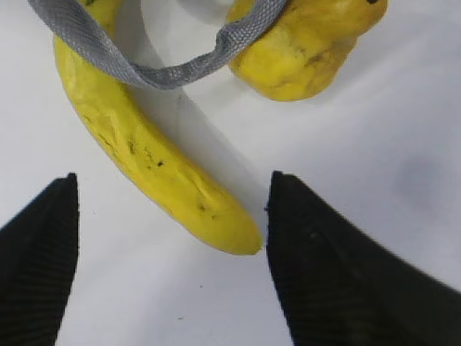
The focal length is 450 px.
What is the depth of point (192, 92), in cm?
27.6
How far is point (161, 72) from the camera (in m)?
0.236
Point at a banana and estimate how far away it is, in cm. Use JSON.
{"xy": [142, 135], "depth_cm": 23.7}
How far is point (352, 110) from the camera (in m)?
0.277
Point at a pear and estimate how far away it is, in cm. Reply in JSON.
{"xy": [302, 38], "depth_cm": 21.9}
